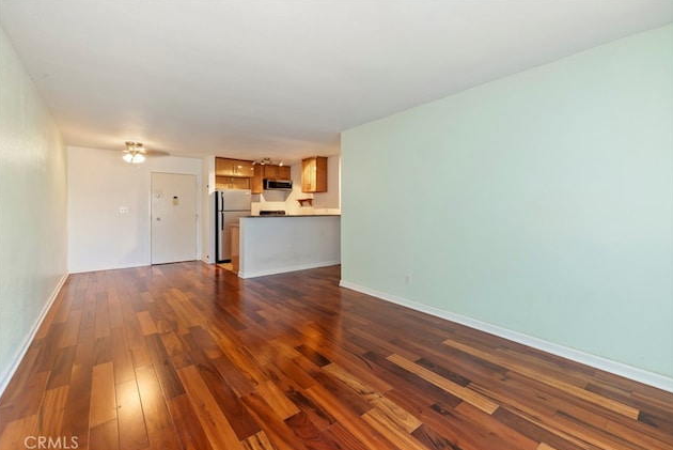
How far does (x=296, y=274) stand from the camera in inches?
210

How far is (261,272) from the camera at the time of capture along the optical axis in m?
5.21

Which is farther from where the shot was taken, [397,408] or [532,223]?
[532,223]

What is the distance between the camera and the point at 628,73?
2.07 metres

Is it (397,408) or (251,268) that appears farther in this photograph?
(251,268)

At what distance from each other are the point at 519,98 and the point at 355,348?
260cm

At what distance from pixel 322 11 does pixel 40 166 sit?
3.33 metres

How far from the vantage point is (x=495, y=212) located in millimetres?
2775

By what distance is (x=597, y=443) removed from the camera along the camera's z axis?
151 centimetres

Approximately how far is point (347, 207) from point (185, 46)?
9.24 ft

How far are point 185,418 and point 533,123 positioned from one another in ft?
10.8

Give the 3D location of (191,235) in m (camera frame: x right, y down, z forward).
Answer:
(-3.33, 0.25, 6.78)

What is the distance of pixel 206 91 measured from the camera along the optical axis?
9.51 feet

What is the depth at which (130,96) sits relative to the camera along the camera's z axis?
9.87 feet

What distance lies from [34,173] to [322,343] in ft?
10.4

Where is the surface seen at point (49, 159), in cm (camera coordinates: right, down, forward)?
(-348, -79, 357)

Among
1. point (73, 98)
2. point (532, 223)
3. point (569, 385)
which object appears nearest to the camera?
point (569, 385)

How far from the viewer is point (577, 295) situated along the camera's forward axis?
2326mm

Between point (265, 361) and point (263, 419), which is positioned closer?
point (263, 419)

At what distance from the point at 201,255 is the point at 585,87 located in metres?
7.14

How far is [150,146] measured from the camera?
5.38 m

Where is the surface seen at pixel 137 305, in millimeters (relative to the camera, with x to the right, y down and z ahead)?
(-2432, 978, 3601)

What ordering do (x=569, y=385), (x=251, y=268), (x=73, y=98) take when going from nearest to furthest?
(x=569, y=385)
(x=73, y=98)
(x=251, y=268)
